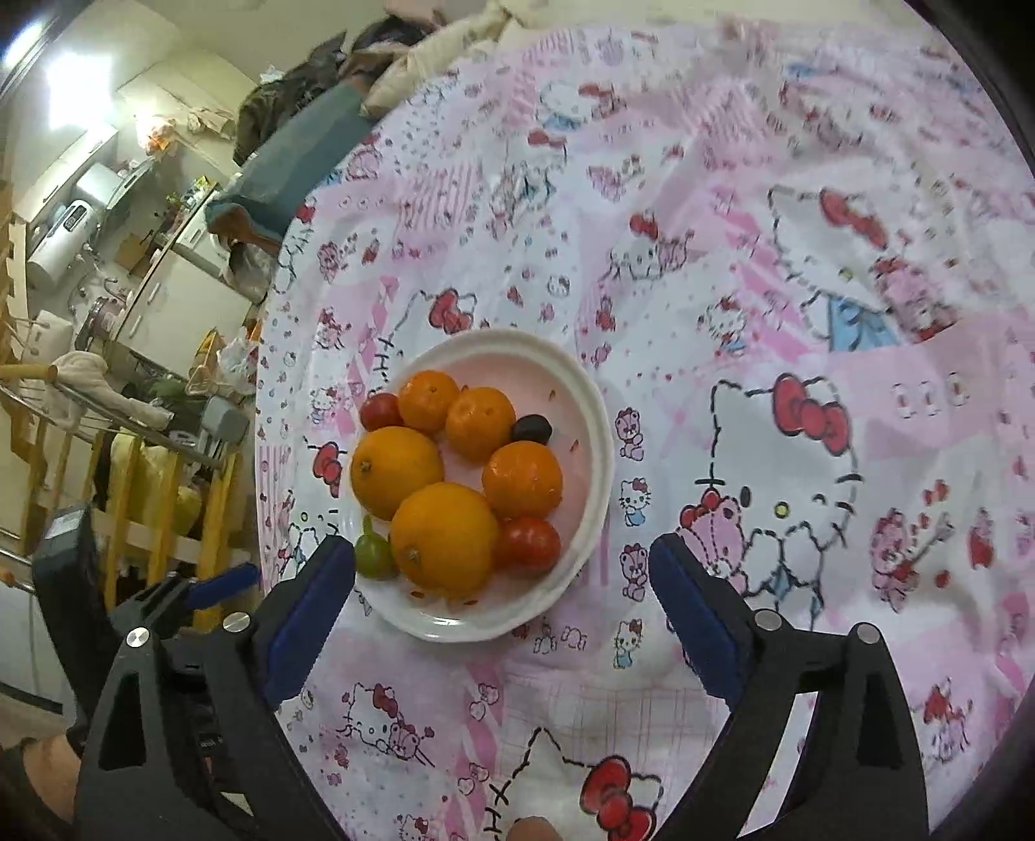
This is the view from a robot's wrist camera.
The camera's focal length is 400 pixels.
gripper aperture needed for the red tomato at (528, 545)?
about 31 mm
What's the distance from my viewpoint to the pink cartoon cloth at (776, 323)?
about 173 mm
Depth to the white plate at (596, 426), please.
about 203 mm
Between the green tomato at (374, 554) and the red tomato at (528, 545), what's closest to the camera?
the red tomato
